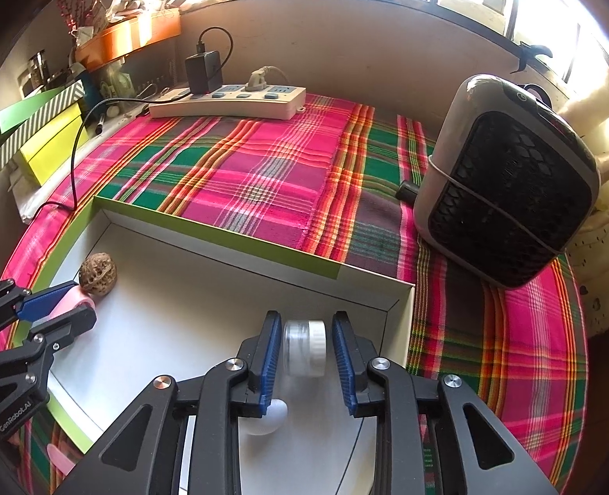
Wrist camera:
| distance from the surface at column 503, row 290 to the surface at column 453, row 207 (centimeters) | 9.6 |
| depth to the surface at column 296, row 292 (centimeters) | 13.8 |
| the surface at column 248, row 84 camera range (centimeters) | 27.3 |
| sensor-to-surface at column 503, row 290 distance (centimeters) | 14.7 |
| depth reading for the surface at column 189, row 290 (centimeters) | 13.5 |
